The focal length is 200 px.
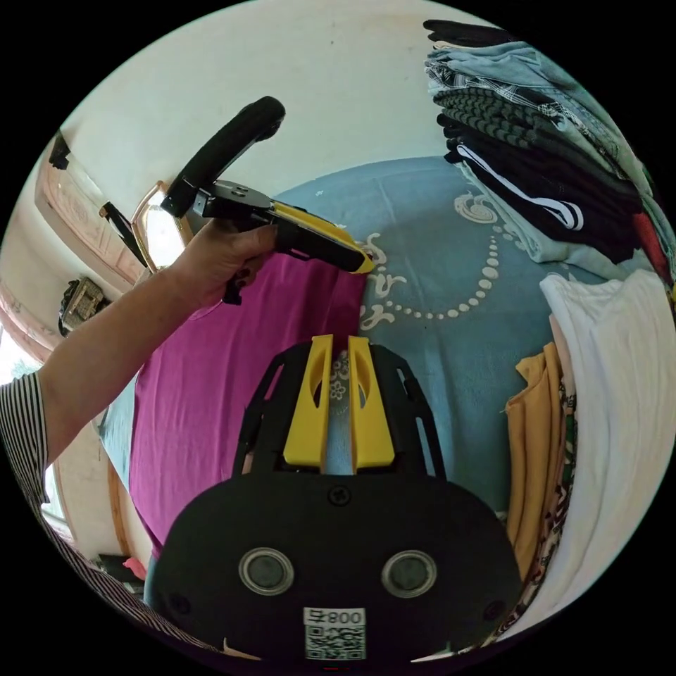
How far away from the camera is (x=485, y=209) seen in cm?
23.7

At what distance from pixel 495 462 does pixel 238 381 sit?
31.0cm

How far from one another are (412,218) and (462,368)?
255 millimetres

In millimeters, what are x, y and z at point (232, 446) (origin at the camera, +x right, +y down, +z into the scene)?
(-138, 129, 212)

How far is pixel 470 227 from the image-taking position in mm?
231

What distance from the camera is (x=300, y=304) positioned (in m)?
0.27

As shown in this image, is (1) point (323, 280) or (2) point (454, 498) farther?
(1) point (323, 280)

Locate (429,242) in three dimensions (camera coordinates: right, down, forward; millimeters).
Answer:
(126, -146, 243)

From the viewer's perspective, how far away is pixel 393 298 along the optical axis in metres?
0.23

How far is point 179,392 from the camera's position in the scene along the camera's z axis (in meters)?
0.30

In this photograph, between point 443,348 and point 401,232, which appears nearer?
point 443,348

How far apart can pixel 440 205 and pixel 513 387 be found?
1.031 feet

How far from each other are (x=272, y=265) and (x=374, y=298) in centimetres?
21.2

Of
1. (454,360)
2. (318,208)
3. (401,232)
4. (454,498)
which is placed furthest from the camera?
(318,208)

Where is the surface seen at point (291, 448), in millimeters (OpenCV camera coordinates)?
(-17, 36, 62)

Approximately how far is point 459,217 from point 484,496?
0.37 metres

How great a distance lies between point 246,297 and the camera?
0.33 metres

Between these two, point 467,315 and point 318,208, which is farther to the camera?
point 318,208

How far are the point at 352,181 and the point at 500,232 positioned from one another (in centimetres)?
37.6

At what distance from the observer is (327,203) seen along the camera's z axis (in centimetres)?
38.5

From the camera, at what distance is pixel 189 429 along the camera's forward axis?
25.2 centimetres

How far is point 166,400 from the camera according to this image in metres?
0.31

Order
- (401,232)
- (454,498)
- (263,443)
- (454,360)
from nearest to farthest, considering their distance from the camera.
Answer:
(454,498), (263,443), (454,360), (401,232)
